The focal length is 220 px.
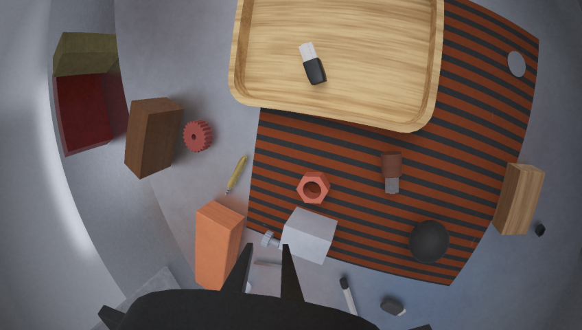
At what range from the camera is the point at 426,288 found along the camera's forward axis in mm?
203

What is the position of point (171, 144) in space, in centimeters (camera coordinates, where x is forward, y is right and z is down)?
(24.8, -14.7, -2.6)

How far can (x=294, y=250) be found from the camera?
0.196 m

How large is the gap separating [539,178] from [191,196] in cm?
38.8

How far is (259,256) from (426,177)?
211 mm

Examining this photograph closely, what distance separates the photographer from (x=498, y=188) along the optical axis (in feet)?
0.489

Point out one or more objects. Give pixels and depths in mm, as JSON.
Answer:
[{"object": "nut", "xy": [307, 192], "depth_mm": 208}, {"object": "tray", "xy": [353, 52], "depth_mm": 163}, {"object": "block", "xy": [308, 235], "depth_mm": 186}, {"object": "plug", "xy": [391, 170], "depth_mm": 171}, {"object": "bolt", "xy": [270, 240], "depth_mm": 232}, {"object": "ball", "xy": [428, 241], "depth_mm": 153}]

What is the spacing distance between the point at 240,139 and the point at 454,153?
20.5 cm

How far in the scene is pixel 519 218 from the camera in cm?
12.5

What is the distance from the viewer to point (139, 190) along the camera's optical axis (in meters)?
1.552

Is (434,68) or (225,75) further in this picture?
(225,75)

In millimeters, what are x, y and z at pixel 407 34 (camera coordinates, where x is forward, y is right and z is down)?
(143, 94, -105)

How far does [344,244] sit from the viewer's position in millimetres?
219

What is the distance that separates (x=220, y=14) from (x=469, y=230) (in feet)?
1.113

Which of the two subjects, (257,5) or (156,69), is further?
(156,69)

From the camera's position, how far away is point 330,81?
0.577 ft

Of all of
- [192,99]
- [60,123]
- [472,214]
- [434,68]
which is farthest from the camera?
[60,123]

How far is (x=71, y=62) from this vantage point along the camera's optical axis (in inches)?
35.76
